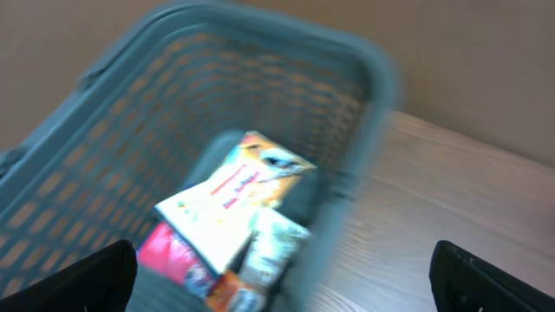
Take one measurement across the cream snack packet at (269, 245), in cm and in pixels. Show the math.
Real size ~ 11.2 cm
Edges: (246, 283), (287, 218)
Apparent size = sqrt((287 - 246)**2 + (283 - 218)**2) = 77 px
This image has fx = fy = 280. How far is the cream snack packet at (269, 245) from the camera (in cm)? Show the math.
Depth = focal length * real size / apparent size = 280 * 11.2 / 77 = 40.7 cm
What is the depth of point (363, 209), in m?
0.497
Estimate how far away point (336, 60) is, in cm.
30.6
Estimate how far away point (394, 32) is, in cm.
46.1
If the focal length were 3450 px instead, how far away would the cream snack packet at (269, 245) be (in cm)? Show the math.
Depth = focal length * real size / apparent size = 3450 * 11.2 / 77 = 501.8 cm
